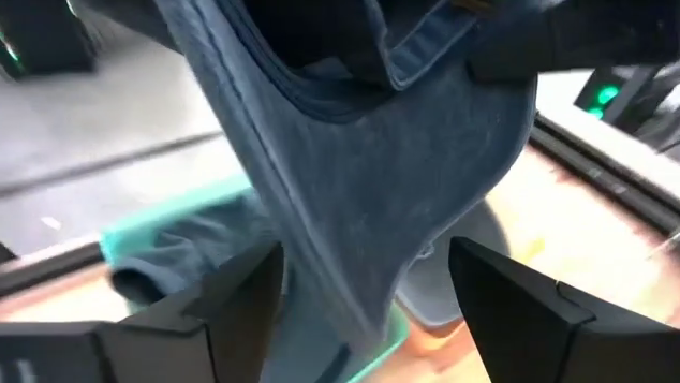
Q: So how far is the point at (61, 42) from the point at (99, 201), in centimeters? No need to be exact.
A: Around 131cm.
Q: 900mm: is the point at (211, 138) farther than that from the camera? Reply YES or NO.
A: YES.
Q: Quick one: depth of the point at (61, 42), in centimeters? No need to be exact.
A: Maybe 218cm.
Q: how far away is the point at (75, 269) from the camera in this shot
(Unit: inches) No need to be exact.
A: Its depth is about 15in.
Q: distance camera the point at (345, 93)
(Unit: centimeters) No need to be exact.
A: Close to 12cm.
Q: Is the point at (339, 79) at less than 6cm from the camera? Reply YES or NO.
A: NO.
